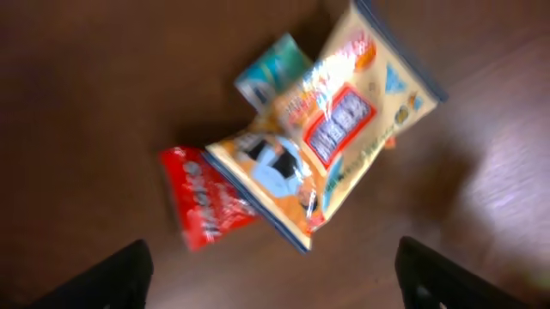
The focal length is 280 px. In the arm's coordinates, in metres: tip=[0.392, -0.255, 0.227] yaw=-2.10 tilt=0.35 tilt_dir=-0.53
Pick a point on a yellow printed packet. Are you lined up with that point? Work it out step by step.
Yellow printed packet: pixel (295, 166)
Where the gripper would land: (275, 173)
Error right in the picture: about 0.018 m
Error up in the picture: about 0.007 m
Picture right, in the arm's axes = (cos(yaw), sin(yaw)) = (cos(-2.10), sin(-2.10)) = (-0.505, -0.863)
Picture up, in the arm's axes = (-sin(yaw), cos(yaw)) = (0.863, -0.505)
Move = error right * picture right + error up * picture up = 0.018 * (-0.505, -0.863) + 0.007 * (0.863, -0.505) = (-0.003, -0.019) m
New position = tip + move = (0.392, -0.255) + (-0.003, -0.019) = (0.389, -0.274) m
Length of the move = sqrt((-0.003)^2 + (-0.019)^2) = 0.019 m
Lined up (within 0.02 m)? 0.019 < 0.02, so yes
